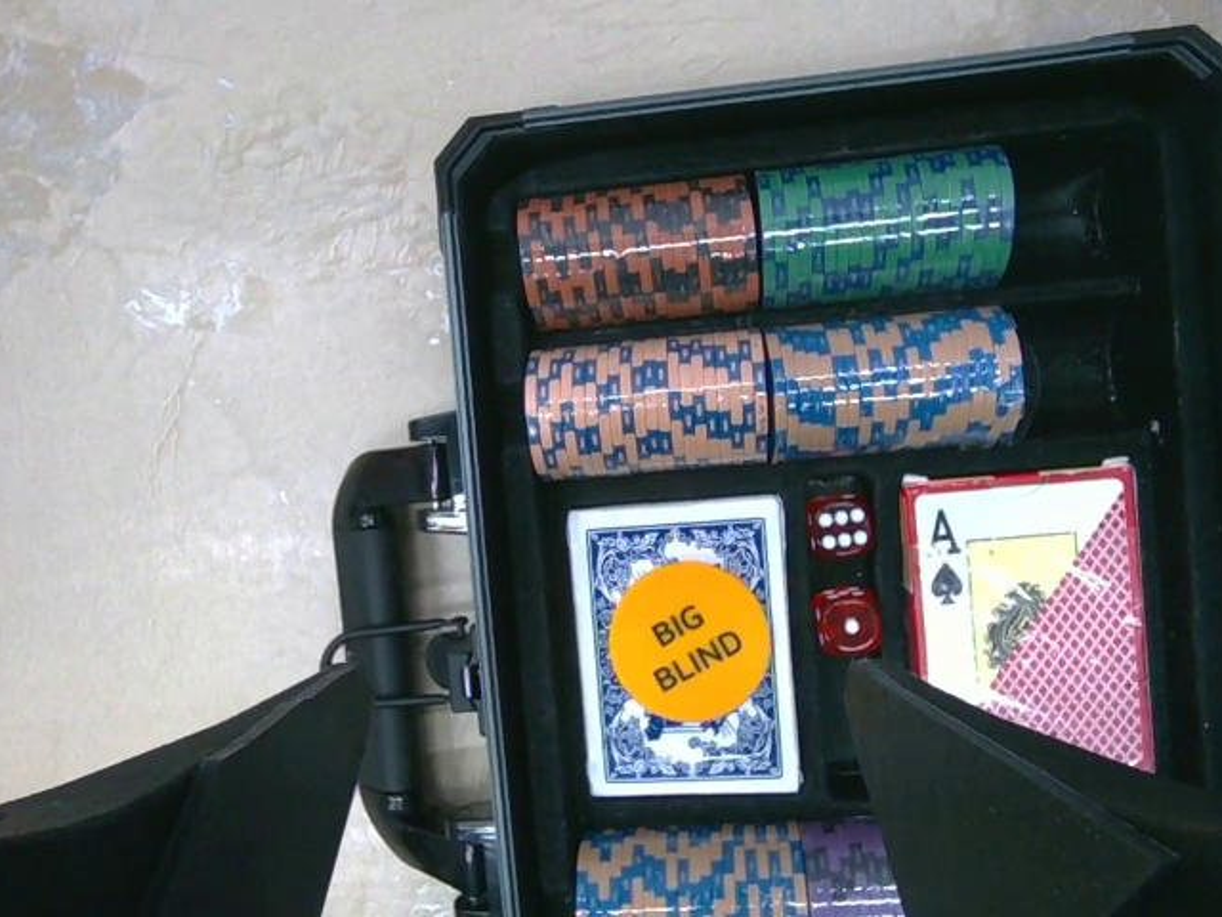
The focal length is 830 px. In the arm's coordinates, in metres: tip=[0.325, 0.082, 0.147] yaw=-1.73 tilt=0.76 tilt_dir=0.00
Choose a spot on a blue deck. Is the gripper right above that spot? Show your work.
Blue deck: pixel (686, 755)
Where the gripper would land: (659, 591)
Offset right in the picture ≈ 0.007 m
Offset up in the picture ≈ -0.052 m
Picture right, in the arm's axes = (cos(yaw), sin(yaw)) = (cos(-1.73), sin(-1.73)) = (-0.159, -0.987)
Picture up, in the arm's axes = (-sin(yaw), cos(yaw)) = (0.987, -0.159)
Move = offset right × picture right + offset up × picture up = 0.007 × (-0.159, -0.987) + (-0.052) × (0.987, -0.159) = (-0.052, 0.001) m
Target = tip + move = (0.325, 0.082) + (-0.052, 0.001) = (0.273, 0.083) m
Distance to move = √((-0.052)² + 0.001²) = 0.052 m
Lined up (within 0.02 m)? 0.052 ≥ 0.02, so no
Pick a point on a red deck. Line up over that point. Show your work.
Red deck: pixel (1020, 612)
Where the gripper would land: (659, 591)
Offset right in the picture ≈ 0.106 m
Offset up in the picture ≈ -0.005 m
Picture right, in the arm's axes = (cos(yaw), sin(yaw)) = (cos(-1.73), sin(-1.73)) = (-0.159, -0.987)
Picture up, in the arm's axes = (-sin(yaw), cos(yaw)) = (0.987, -0.159)
Move = offset right × picture right + offset up × picture up = 0.106 × (-0.159, -0.987) + (-0.005) × (0.987, -0.159) = (-0.022, -0.104) m
Target = tip + move = (0.325, 0.082) + (-0.022, -0.104) = (0.303, -0.022) m
Distance to move = √((-0.022)² + (-0.104)²) = 0.106 m
Lined up to begin with (within 0.02 m)? 0.106 ≥ 0.02, so no
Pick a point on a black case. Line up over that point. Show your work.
Black case: pixel (476, 383)
Where the gripper would land: (659, 591)
Offset right in the picture ≈ -0.050 m
Offset up in the picture ≈ 0.062 m
Picture right, in the arm's axes = (cos(yaw), sin(yaw)) = (cos(-1.73), sin(-1.73)) = (-0.159, -0.987)
Picture up, in the arm's axes = (-sin(yaw), cos(yaw)) = (0.987, -0.159)
Move = offset right × picture right + offset up × picture up = -0.050 × (-0.159, -0.987) + 0.062 × (0.987, -0.159) = (0.069, 0.039) m
Target = tip + move = (0.325, 0.082) + (0.069, 0.039) = (0.394, 0.121) m
Distance to move = √(0.069² + 0.039²) = 0.079 m
Lined up to begin with (within 0.02 m)? 0.079 ≥ 0.02, so no
